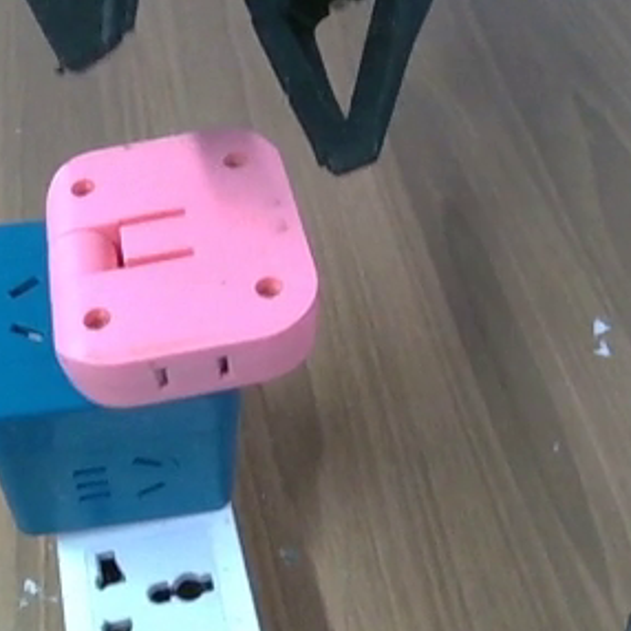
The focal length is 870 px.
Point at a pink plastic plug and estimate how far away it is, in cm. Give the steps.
Position in the image: (182, 274)
Opposite edges: (51, 289), (308, 243)
Apparent size = √((308 − 51)² + (289 − 243)²) = 261 px
Physical size ≈ 5.5 cm
Depth = focal length × physical size / apparent size = 870 × 5.5 / 261 = 18.3 cm
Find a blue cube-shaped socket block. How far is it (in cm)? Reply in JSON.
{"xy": [80, 466], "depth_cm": 20.4}
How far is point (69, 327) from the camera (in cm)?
17.7
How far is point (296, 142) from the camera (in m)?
0.37
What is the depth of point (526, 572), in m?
0.25
